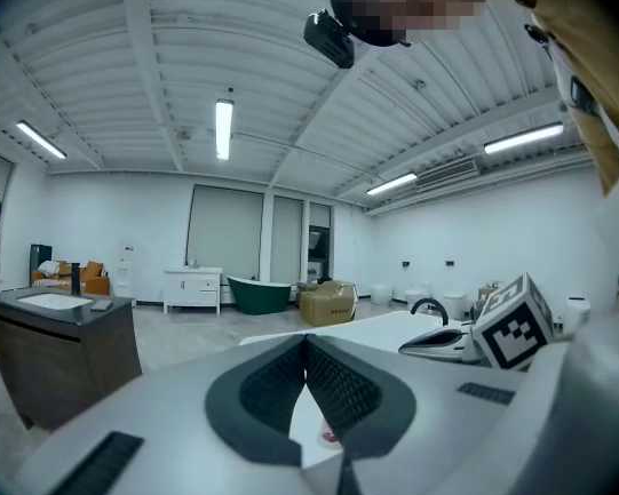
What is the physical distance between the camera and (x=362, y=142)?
2395 mm

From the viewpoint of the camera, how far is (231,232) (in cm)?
339.7

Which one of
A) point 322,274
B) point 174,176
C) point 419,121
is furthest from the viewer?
point 322,274

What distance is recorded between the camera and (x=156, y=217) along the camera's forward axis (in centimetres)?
265.1

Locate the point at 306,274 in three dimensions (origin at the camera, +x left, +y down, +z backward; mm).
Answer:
(79, 652, -4035)

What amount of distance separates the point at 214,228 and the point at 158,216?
1.17 meters

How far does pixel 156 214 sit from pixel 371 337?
13.052 feet

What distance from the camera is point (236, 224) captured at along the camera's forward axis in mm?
3452

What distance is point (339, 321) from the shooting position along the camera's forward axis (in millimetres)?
2640

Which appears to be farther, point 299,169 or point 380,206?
point 380,206

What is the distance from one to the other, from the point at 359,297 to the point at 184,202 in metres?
4.83

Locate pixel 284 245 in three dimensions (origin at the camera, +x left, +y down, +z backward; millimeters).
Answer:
(577, -54, -3911)

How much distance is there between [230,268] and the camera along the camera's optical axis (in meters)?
3.33

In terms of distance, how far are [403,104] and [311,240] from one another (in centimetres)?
329.5

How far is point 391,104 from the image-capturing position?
161.3 cm

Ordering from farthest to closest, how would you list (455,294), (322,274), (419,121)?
(322,274), (455,294), (419,121)

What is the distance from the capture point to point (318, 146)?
8.456 feet

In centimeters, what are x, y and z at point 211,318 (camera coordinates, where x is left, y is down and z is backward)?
(158.7, 115.0, -241.6)

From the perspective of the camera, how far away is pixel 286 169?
10.836ft

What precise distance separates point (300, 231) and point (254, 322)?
2.36 meters

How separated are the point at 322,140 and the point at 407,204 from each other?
2864 mm

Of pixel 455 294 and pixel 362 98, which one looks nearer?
pixel 362 98

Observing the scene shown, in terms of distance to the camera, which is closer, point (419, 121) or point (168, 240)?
point (419, 121)
